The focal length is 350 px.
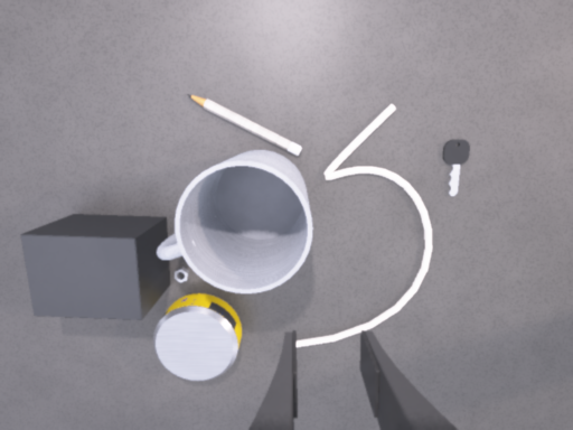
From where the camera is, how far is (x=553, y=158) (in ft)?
1.058

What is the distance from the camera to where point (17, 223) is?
351 mm

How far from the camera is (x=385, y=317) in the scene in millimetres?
360

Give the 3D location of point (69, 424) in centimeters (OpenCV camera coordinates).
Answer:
(-25.8, 25.0, 41.1)

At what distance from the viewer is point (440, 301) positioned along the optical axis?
0.360m

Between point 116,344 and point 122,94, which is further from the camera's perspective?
point 116,344

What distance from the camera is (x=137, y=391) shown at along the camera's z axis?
39.7cm

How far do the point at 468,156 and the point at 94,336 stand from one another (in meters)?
0.429

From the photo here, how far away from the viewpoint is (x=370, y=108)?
1.035ft

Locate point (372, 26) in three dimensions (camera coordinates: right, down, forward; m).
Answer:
(0.074, -0.163, 0.299)

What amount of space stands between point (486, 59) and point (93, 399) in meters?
0.541

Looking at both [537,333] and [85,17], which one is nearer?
[85,17]

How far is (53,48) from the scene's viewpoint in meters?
0.310

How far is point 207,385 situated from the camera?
1.289 feet

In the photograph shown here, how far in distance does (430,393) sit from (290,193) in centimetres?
27.8

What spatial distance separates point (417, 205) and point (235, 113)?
192 mm

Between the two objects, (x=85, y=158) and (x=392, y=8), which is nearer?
(x=392, y=8)

